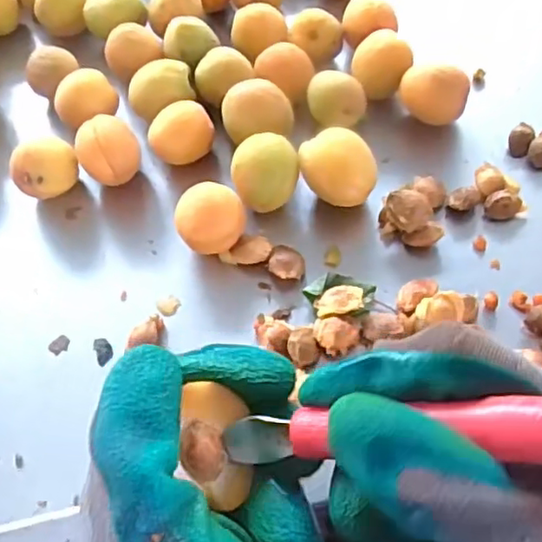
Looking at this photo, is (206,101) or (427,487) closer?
(427,487)

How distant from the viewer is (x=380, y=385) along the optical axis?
18.7 cm

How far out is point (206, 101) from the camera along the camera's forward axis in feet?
1.463

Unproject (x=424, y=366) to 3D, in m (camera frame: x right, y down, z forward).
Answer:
(0.045, 0.028, 0.180)

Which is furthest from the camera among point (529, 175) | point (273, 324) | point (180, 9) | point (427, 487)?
point (180, 9)

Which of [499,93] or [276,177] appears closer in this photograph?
[276,177]

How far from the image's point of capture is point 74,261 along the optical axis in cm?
44.4

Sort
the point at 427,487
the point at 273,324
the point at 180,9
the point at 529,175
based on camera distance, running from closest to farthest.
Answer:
1. the point at 427,487
2. the point at 273,324
3. the point at 529,175
4. the point at 180,9

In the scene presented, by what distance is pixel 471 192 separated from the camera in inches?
15.57

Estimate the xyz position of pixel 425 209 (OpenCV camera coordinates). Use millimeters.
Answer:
(95, -38, 382)

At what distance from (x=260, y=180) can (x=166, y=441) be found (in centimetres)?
23.0

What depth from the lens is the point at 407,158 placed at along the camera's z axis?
43.7cm

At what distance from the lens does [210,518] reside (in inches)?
7.26

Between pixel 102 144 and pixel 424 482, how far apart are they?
309 mm

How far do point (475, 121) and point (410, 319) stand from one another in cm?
18.1

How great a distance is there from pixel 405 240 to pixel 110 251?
20.7 cm

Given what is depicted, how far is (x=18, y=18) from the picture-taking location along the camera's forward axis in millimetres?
516

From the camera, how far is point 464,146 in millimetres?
438

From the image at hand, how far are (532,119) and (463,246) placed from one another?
122 millimetres

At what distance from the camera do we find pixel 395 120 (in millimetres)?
449

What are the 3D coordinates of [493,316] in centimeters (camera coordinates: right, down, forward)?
(13.3, 2.7, 36.9)

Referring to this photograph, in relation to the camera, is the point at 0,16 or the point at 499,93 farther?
the point at 0,16

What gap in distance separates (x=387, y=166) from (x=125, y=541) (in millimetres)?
319
